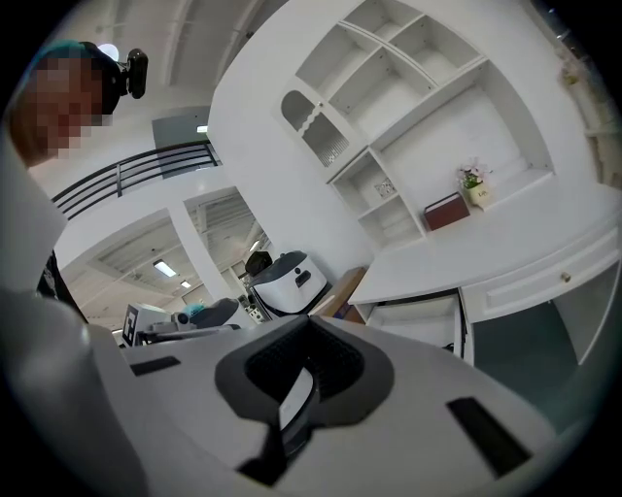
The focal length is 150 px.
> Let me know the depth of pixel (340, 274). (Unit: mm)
1340 millimeters
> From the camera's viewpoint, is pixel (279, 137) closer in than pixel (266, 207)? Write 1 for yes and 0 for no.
1
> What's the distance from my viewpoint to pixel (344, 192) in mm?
805 millimeters
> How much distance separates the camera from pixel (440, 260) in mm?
397 millimeters
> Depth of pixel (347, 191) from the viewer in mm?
830 millimeters
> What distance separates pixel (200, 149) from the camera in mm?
1928 millimeters
